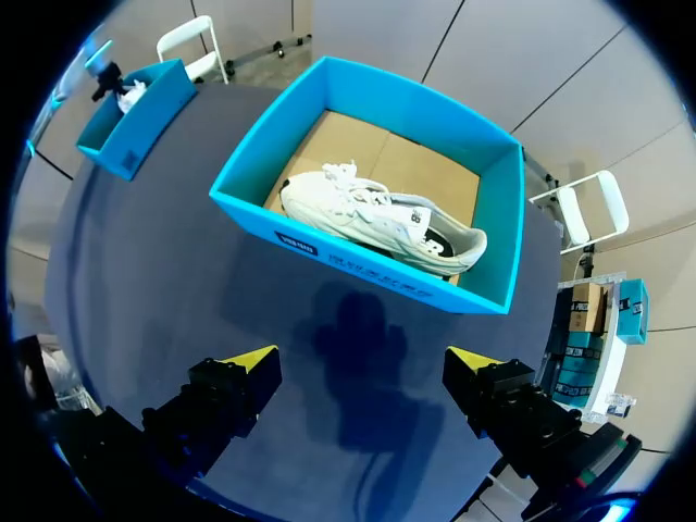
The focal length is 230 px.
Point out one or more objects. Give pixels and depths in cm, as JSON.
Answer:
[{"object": "white shoe", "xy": [381, 218], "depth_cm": 26.0}]

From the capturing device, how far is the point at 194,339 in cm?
29.5

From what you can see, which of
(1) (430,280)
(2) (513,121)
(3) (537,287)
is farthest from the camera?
(2) (513,121)

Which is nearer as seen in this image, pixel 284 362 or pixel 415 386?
pixel 284 362

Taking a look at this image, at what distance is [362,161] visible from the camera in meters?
0.381

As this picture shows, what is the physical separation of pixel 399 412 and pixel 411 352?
0.111 metres

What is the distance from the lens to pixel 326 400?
0.318 metres

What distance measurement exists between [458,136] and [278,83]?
1.733 meters

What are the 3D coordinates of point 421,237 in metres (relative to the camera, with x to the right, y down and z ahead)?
(0.067, -0.035, 0.259)

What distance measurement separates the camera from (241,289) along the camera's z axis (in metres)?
0.323

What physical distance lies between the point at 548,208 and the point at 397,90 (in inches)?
78.35

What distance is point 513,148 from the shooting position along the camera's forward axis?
300 millimetres

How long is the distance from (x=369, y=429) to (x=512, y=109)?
6.477ft

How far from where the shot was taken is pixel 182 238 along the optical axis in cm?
31.6

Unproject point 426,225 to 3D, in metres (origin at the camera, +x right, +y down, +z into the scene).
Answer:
(0.075, -0.050, 0.262)

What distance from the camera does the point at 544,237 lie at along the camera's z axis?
1.435ft

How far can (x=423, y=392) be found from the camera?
0.342 meters

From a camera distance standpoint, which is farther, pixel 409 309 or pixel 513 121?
pixel 513 121
